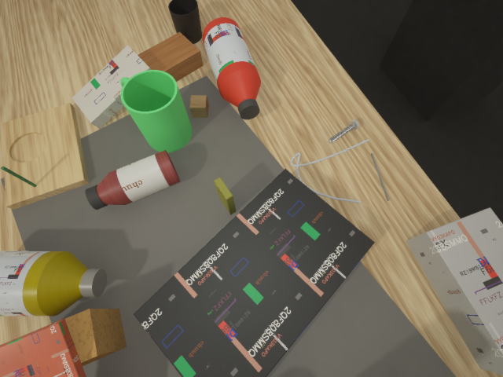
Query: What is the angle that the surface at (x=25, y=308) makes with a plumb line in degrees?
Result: 38
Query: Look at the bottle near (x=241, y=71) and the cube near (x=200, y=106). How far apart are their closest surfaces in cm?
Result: 2.0
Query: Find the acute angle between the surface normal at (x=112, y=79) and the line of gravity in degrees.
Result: 16
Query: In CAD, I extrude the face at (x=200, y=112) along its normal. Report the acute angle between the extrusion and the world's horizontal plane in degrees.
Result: 0
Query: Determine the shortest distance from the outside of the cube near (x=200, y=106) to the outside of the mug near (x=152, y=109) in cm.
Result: 0.9
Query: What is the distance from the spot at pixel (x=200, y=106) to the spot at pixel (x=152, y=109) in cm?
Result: 7.3
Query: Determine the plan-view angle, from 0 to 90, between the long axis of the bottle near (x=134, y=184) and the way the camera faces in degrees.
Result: 65
